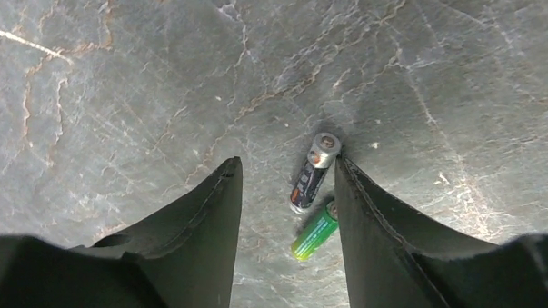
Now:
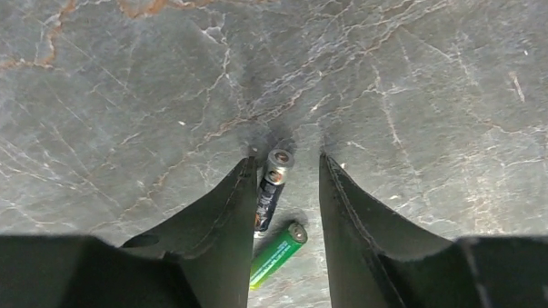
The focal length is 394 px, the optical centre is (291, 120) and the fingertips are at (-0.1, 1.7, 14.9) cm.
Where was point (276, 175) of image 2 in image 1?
[315, 157]
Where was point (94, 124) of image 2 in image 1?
[151, 98]
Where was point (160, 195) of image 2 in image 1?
[213, 164]
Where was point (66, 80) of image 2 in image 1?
[124, 60]
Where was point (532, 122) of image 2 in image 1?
out of view
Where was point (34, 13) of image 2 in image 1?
[91, 2]
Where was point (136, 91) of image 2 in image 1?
[176, 68]
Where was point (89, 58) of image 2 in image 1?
[136, 40]
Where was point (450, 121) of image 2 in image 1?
[493, 99]
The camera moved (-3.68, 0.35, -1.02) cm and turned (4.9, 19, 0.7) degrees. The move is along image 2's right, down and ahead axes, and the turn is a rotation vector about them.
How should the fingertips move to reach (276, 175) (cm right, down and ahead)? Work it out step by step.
In image 1: (315, 157)
Lens distortion: small
Without the rotation = (315, 157) rotated by (-4.9, -19, -0.7) degrees = (182, 194)
Shift in x = 182 - 276 = -94 px
Pixels from centre = 182 - 291 = -109 px
Depth = (focal length * move right - pixels from centre * move ahead) / shift = (394 * (-3.68) - (-109) * (-1.02)) / (-94) = (-1449.92 - 111.18) / (-94) = -1561.1 / (-94) = 16.6 cm
Right of the camera = (x - centre x) * depth / focal length = (276 - 291) * 16.6 / 394 = -0.6 cm
Down from the camera = (y - centre y) * depth / focal length = (175 - 120) * 16.6 / 394 = 2.3 cm
From the fingertips = (right, down, depth) - fingertips = (-0.6, 2.3, 16.6) - (-0.1, 1.7, 14.9) = (-0.5, 0.6, 1.7) cm
Would closing now pinch that exact spot? maybe
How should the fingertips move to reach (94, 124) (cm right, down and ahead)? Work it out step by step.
In image 1: (151, 98)
Lens distortion: small
Without the rotation = (151, 98) rotated by (-4.9, -19, -0.7) degrees = (-23, 134)
Shift in x = -23 - 94 = -117 px
Pixels from centre = -23 - 291 = -314 px
Depth = (focal length * move right - pixels from centre * move ahead) / shift = (394 * (-3.68) - (-314) * (-1.02)) / (-117) = (-1449.92 - 320.28) / (-117) = -1770.2 / (-117) = 15.1 cm
Right of the camera = (x - centre x) * depth / focal length = (94 - 291) * 15.1 / 394 = -7.5 cm
Down from the camera = (y - centre y) * depth / focal length = (124 - 120) * 15.1 / 394 = 0.2 cm
From the fingertips = (right, down, depth) - fingertips = (-7.5, 0.2, 15.1) - (-0.1, 1.7, 14.9) = (-7.4, -1.5, 0.2) cm
Would closing now pinch that exact spot? no
